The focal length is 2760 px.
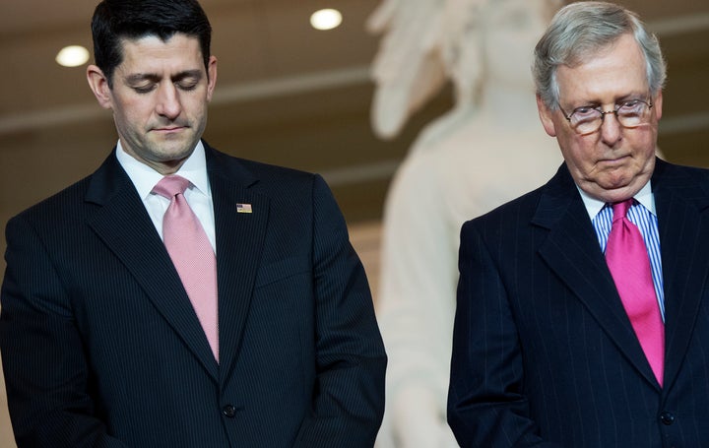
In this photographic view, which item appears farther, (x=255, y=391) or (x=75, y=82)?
(x=75, y=82)

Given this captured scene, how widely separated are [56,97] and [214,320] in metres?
5.66

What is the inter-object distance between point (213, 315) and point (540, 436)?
683 millimetres

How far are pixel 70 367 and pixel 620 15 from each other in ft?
4.05

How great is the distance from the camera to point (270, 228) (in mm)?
5543

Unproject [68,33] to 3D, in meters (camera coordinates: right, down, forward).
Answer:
(-1.12, -0.75, 10.87)

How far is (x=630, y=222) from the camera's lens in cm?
523

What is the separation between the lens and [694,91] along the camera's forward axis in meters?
10.8

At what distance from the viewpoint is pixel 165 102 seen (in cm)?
528

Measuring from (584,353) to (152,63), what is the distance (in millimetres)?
1010

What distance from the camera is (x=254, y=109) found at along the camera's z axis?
1079cm

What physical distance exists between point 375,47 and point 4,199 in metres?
1.57

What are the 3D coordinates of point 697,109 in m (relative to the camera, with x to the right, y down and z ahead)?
(1.34, -0.45, 10.80)

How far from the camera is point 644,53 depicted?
516 cm

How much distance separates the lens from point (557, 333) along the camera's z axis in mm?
5125

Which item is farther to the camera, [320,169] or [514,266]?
[320,169]

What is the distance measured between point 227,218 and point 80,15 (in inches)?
217

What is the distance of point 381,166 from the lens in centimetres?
1067

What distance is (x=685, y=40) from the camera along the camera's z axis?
10836 millimetres

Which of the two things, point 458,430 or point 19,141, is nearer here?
point 458,430

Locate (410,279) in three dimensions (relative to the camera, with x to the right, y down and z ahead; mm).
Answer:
(203, 201, 10078)
